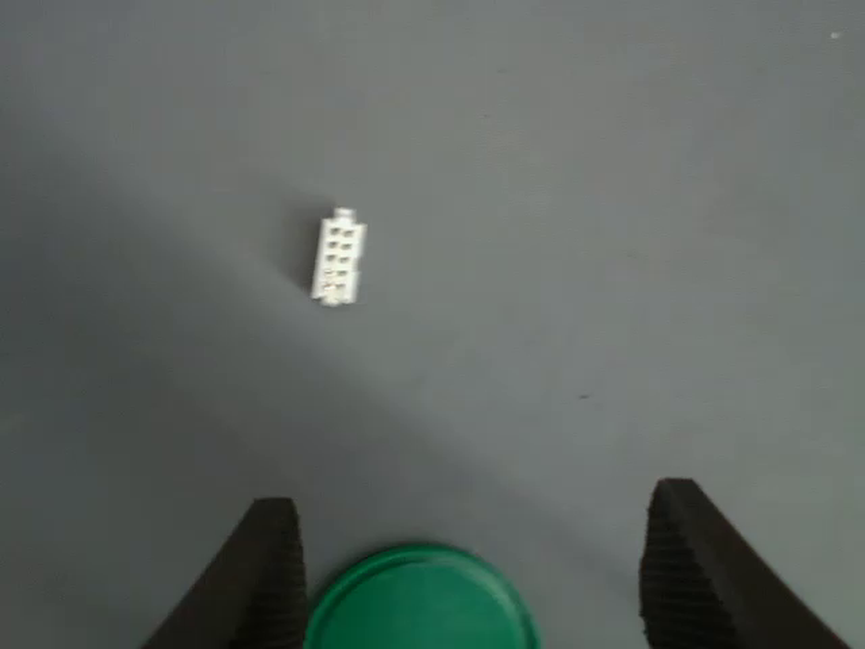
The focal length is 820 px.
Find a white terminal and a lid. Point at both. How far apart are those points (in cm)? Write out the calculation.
White terminal: pixel (341, 239), depth ≈ 24.8 cm
Lid: pixel (412, 595), depth ≈ 29.1 cm
Gap across the image ≈ 12.3 cm
Depth gap = 29.1 - 24.8 = 4.3 cm
Distance = √(gap across the image² + depth gap²) = √(12.3² + 4.3²) = 13.0 cm
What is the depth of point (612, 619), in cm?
30.7
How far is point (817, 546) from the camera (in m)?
0.31
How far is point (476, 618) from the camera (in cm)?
29.5
